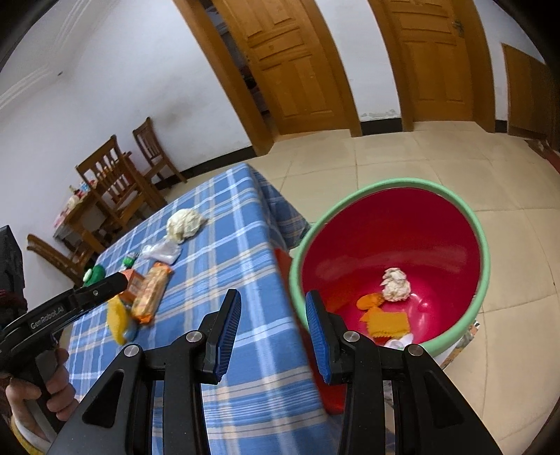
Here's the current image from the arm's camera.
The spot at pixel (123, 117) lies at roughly 177 centimeters from the camera.
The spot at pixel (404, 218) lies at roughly 30 centimeters from the camera.
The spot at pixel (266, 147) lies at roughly 192 centimeters from the camera.
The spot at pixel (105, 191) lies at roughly 116 centimeters from the camera.
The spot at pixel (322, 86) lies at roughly 148 centimeters from the camera.
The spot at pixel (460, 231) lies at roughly 20 centimeters from the camera.
